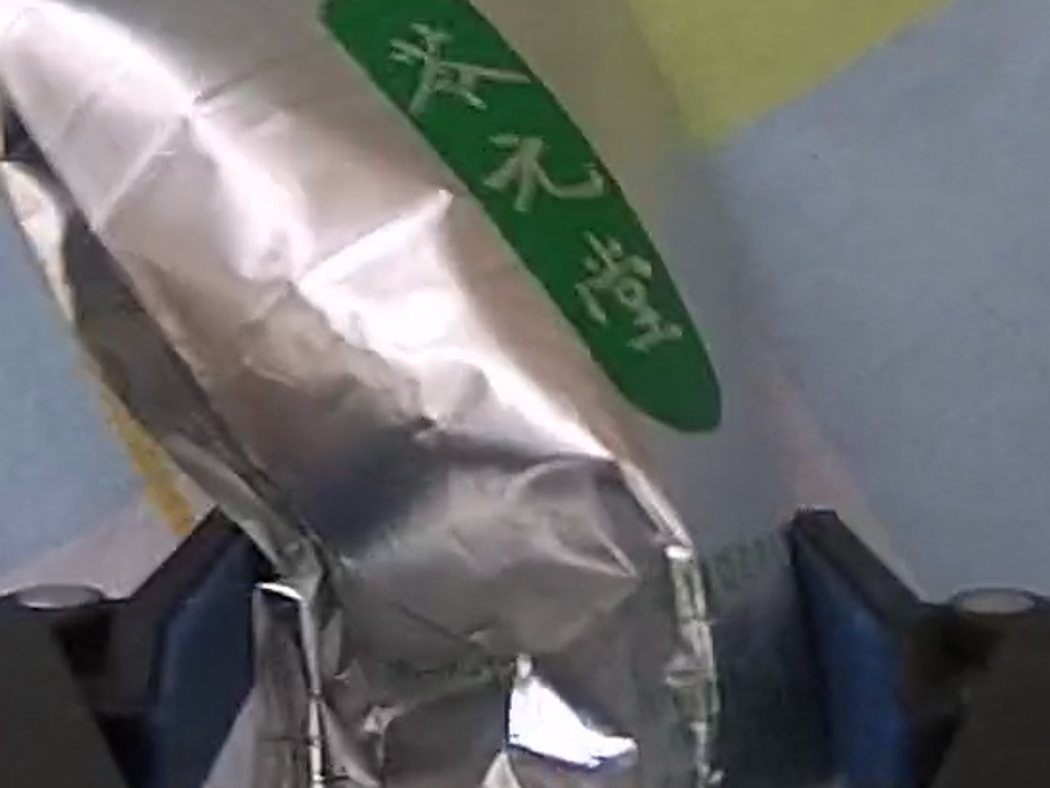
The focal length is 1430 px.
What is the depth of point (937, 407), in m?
0.179
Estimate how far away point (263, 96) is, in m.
0.132
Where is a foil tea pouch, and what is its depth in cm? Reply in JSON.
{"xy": [351, 186], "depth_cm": 12.9}
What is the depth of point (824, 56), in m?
0.195
